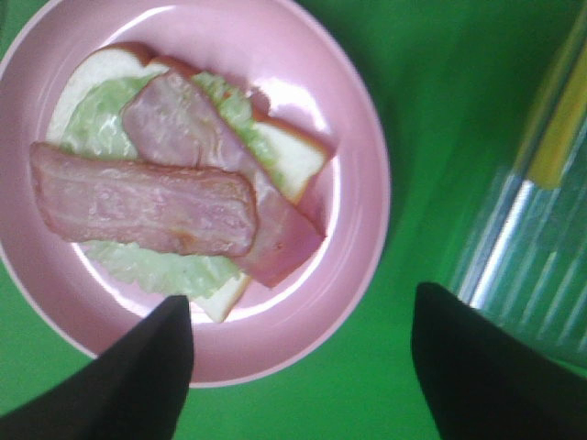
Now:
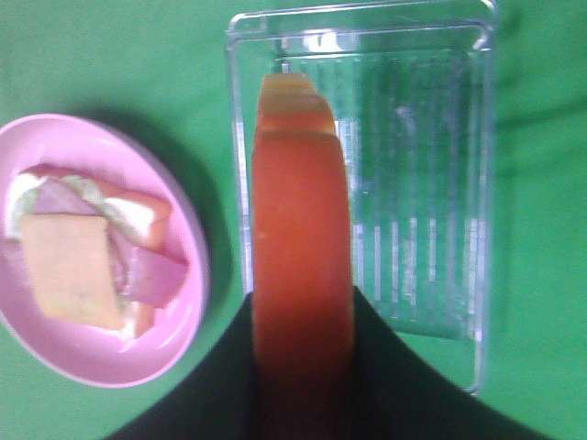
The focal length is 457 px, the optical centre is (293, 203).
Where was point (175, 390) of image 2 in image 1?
on the gripper
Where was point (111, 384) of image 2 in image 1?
hidden
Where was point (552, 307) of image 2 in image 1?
out of view
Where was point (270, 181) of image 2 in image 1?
moved
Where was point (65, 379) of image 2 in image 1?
[68, 350]
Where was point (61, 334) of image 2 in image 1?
[95, 293]
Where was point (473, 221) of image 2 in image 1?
out of view
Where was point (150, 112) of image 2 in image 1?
[340, 15]
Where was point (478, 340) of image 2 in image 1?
out of view
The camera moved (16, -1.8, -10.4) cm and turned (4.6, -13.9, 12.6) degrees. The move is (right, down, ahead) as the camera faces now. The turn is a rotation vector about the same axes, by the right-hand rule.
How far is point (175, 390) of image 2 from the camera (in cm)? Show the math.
In image 1: it moves with the camera, so can't triangulate
Estimated depth ≈ 7.5 cm
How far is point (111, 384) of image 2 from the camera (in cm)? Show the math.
In image 1: hidden, so can't triangulate
Estimated depth ≈ 35.0 cm
